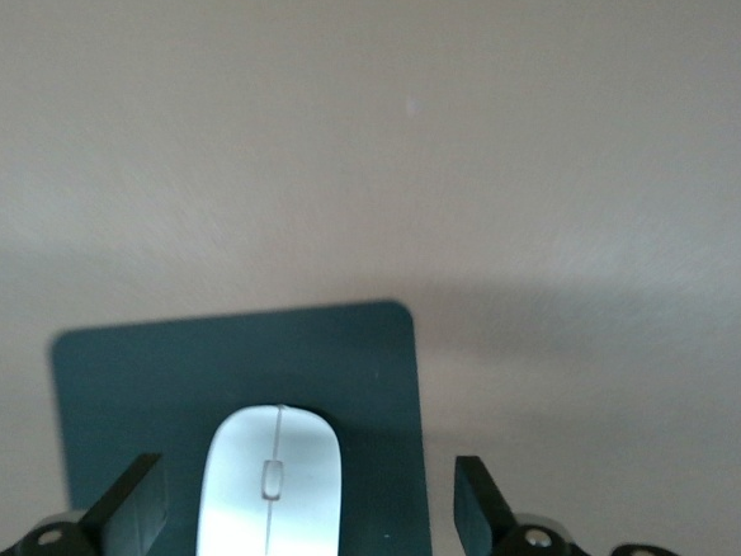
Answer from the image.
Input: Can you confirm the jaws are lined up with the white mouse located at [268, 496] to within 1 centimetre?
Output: No
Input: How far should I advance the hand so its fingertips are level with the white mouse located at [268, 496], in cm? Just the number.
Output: 2.6
